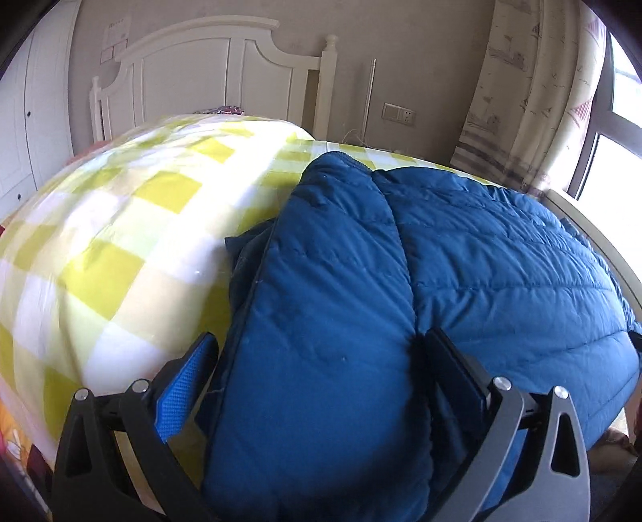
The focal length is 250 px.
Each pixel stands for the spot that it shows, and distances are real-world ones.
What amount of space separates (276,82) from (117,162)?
942 millimetres

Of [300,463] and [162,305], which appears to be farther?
[162,305]

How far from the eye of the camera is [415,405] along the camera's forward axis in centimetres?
8.5

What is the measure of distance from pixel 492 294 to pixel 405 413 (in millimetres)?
83

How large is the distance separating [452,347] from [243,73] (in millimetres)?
1246

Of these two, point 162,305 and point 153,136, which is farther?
point 153,136

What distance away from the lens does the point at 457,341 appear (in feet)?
0.334

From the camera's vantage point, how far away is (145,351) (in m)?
0.107

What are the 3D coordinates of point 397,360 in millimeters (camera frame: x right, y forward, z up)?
(33, 97, -41)

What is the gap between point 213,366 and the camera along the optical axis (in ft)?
0.324

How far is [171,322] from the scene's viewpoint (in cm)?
12.8

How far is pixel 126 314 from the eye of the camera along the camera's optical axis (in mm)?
112

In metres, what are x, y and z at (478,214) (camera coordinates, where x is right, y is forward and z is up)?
(0.131, 0.174, 0.041)

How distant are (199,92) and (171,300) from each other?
1225 mm

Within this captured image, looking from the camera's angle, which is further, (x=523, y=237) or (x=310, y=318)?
(x=523, y=237)

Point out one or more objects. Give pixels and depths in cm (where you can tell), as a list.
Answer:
- headboard (208, 64): 79.3 cm
- curtain (533, 88)
- jacket (461, 261): 13.0 cm
- bed (120, 241): 14.4 cm

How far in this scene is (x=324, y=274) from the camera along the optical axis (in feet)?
0.374

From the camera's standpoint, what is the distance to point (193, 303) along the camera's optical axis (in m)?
0.144
